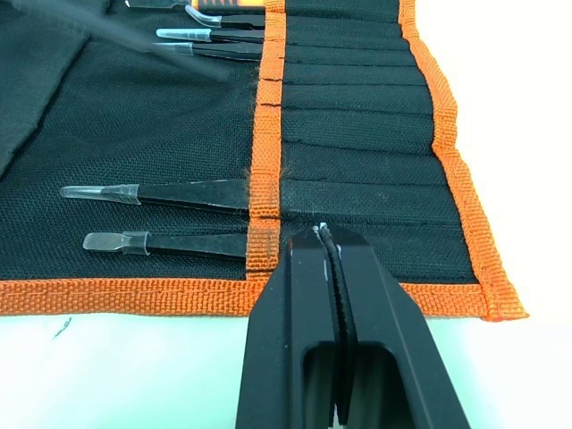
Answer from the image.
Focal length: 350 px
<question>Estimate the camera's range to the spot at (37, 89). Give it in mm.</question>
<answer>140 millimetres</answer>
<question>So how far is the spot at (180, 197) from the spot at (176, 145)? Give it in mm.</question>
<answer>24 millimetres</answer>
<question>Camera-to-spot at (35, 222) range? Give it in mm.</question>
<answer>107 millimetres</answer>
<question>How far is the spot at (226, 156) beyond the spot at (226, 286) as seen from the camera? Give it in mm.</question>
<answer>24 millimetres</answer>
<question>What is the distance between the camera and the spot at (180, 197)? Give it in mm.</question>
<answer>112 millimetres</answer>
<question>From where this photo was taken, how far away is the spot at (536, 185)? Give it in mm.</question>
<answer>125 millimetres</answer>
<question>So is the spot at (176, 145) further from the camera than 53 millimetres, would you say? True or false?</question>
<answer>True</answer>
